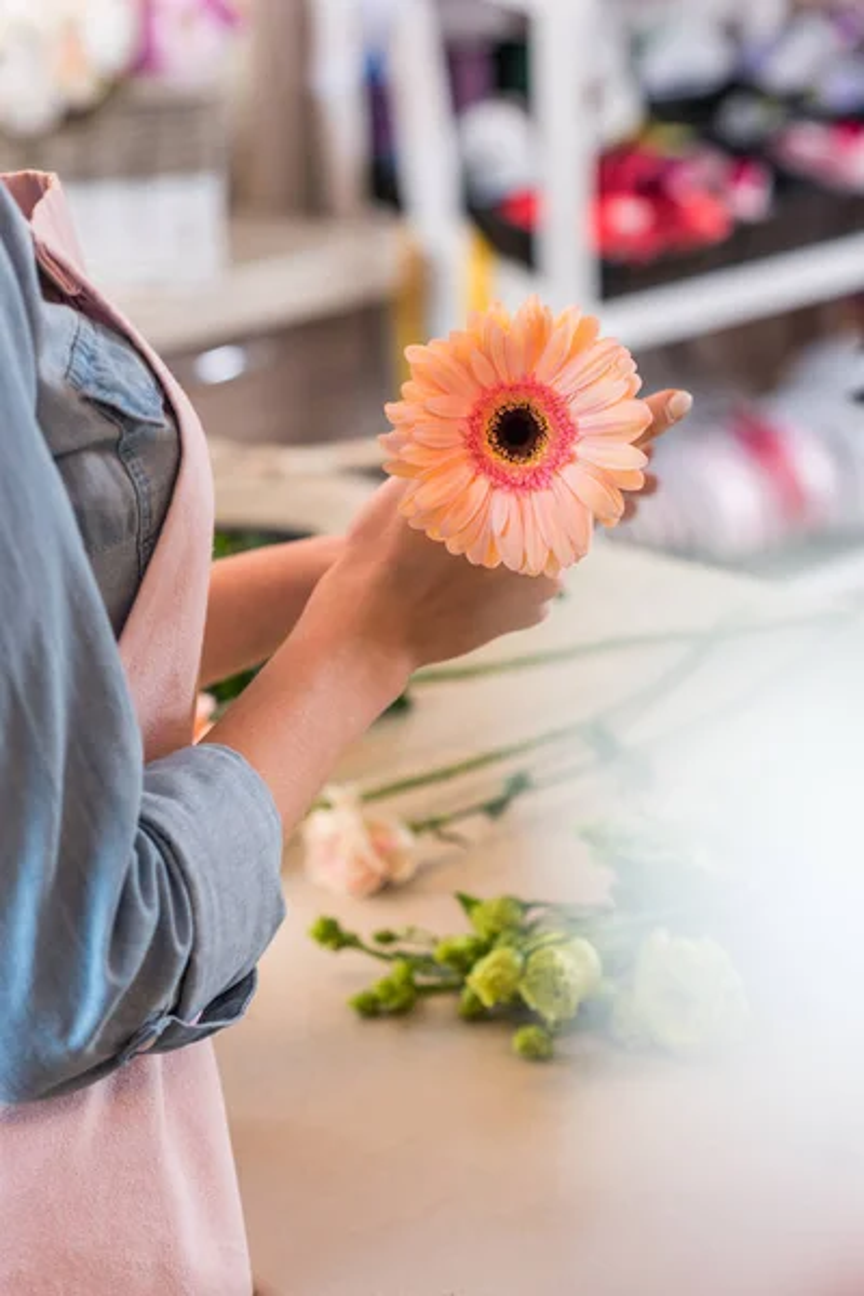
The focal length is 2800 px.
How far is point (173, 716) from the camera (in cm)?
175.2
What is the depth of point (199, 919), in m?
1.646
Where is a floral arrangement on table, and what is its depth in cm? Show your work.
Location: (575, 960)
Endpoints: (325, 947), (726, 955)
Apparent span = sqrt((726 - 325)^2 + (955 - 947)^2) = 401 px
Physical span ≈ 30.0 cm
Depth = focal length * physical span / apparent span = 2800 * 30.0 / 401 = 209.5 cm
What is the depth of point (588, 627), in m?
2.858
